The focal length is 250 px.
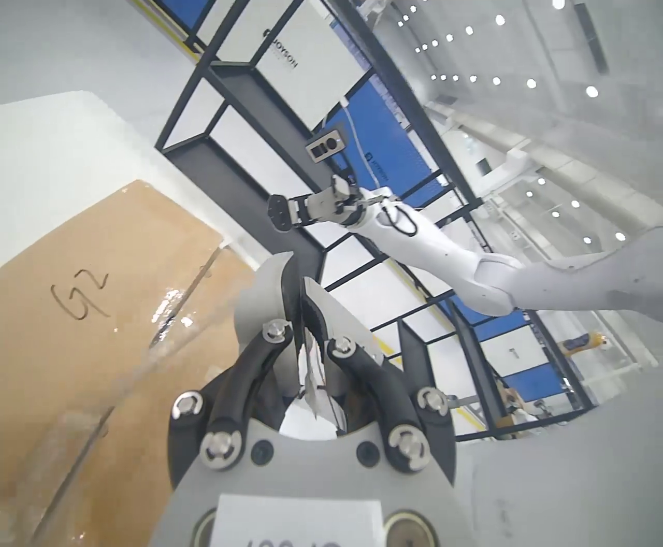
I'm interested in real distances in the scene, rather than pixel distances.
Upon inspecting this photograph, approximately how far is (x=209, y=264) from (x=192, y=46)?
10.030ft

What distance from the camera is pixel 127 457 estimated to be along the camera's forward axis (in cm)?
16.0

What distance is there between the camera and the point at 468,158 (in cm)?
483.3

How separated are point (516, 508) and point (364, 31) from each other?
846 mm

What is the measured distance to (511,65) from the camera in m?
3.596

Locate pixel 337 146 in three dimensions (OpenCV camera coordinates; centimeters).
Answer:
(3.2, -20.4, 38.0)

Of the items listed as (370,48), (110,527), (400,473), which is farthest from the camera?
(370,48)

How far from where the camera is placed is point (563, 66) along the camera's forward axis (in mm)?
3011

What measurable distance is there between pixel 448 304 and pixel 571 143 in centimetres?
461.1

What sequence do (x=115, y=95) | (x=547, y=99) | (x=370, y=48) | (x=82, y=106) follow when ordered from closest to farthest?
(x=82, y=106), (x=370, y=48), (x=115, y=95), (x=547, y=99)

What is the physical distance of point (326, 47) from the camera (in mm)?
2097

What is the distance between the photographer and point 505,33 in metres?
3.249

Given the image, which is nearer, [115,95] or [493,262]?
[493,262]

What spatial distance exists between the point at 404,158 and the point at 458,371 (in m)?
2.612

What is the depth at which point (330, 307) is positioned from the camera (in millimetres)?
118

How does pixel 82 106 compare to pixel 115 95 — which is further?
pixel 115 95

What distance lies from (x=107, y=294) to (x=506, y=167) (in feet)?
19.417

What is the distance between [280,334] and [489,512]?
0.381 metres

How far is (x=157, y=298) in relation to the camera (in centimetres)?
23.1

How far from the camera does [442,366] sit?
2.821 metres

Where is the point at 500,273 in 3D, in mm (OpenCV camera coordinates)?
(355, -8, 468)

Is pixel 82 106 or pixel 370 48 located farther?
pixel 370 48

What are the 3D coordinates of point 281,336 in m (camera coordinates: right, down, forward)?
(-0.014, 0.023, 0.096)
